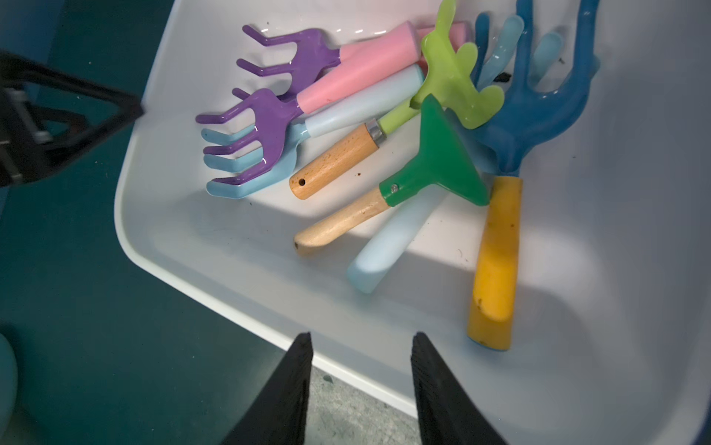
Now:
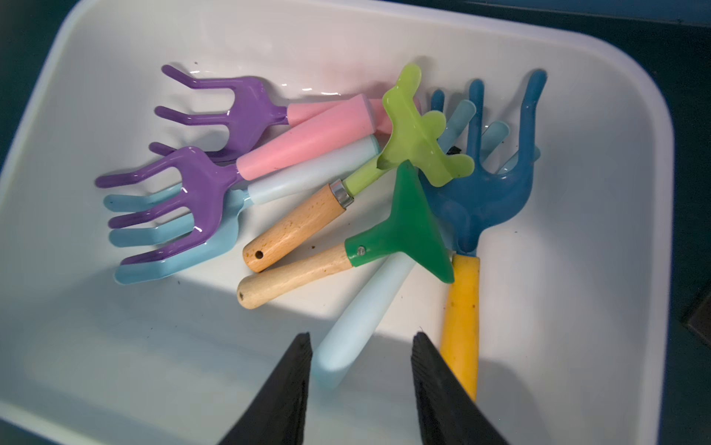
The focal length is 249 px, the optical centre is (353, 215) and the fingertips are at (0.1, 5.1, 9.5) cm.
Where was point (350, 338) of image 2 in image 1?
[384, 249]
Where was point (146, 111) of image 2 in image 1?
[230, 64]
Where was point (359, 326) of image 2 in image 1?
[392, 240]
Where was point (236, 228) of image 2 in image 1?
[294, 158]
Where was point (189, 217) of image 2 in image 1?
[260, 151]
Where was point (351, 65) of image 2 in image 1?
[400, 3]
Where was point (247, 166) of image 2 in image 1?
[305, 100]
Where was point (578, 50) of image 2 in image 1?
out of view
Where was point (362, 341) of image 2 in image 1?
[395, 255]
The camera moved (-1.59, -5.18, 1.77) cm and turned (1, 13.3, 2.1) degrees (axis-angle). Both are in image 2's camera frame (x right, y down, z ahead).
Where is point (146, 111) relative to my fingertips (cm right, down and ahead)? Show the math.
Match in image 1: (230, 64)
Lens distortion: small, but non-square pixels can throw off triangulation
Depth by eye ≈ 19.2 cm
Right of the camera ≈ -16.0 cm
Down from the camera ≈ -7.5 cm
Offset = (right, down, depth) − fingertips = (-16.0, -7.5, 19.2) − (0.1, 5.1, 9.5) = (-16.1, -12.6, 9.7) cm
If I closed now, would that point be between the fingertips? no
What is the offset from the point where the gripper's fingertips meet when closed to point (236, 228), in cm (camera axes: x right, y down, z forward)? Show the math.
Match in image 1: (294, 158)
Lens distortion: small, but non-square pixels can throw off triangulation
Depth by eye ≈ 19.2 cm
Right of the camera = (x − centre x) × depth ÷ focal length = (236 − 353) × 19.2 ÷ 249 = -9.0 cm
Down from the camera = (y − centre y) × depth ÷ focal length = (228 − 215) × 19.2 ÷ 249 = 1.0 cm
Offset = (right, down, depth) − fingertips = (-9.0, 1.0, 19.2) − (0.1, 5.1, 9.5) = (-9.1, -4.1, 9.7) cm
If I closed now, would that point be between the fingertips? no
